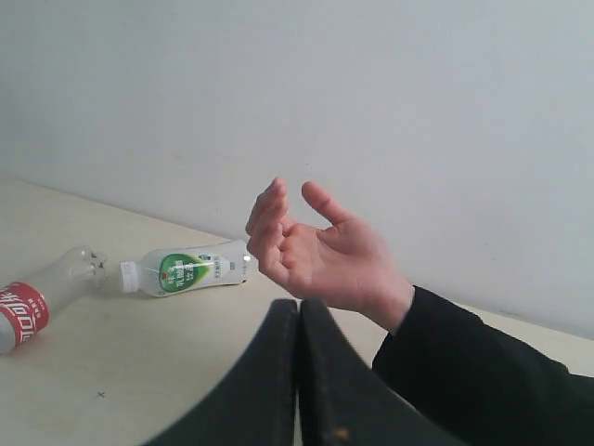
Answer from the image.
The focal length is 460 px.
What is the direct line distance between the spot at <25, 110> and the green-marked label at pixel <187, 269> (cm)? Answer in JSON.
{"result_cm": 50.8}
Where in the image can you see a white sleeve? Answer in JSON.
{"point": null}
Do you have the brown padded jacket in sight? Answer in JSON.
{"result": false}
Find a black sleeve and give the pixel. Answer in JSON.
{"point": [483, 371]}
